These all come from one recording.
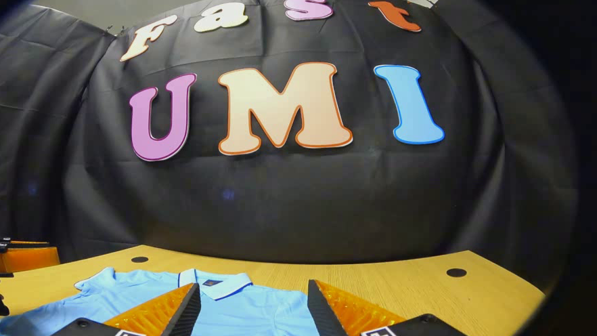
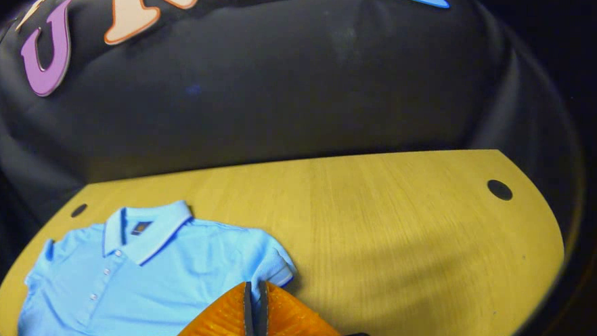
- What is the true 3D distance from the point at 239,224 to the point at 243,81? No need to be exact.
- Around 0.24 metres
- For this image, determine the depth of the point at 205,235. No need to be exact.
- Around 0.24 metres
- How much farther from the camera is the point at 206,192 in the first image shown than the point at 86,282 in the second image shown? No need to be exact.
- 0.43 metres
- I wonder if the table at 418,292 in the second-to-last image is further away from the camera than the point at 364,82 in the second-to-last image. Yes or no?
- No
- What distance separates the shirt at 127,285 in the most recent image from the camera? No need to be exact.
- Around 0.16 metres
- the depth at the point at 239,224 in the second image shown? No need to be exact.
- Around 0.26 metres
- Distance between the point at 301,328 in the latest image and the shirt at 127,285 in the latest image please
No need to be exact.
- Around 0.23 metres
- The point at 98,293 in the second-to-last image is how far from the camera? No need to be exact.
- Around 0.21 metres
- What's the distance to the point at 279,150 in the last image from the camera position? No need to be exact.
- Around 0.39 metres
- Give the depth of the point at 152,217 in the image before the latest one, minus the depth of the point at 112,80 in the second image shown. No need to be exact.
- 0.31 metres
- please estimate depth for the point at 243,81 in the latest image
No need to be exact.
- Around 0.31 metres
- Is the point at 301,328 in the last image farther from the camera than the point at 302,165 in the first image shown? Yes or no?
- No
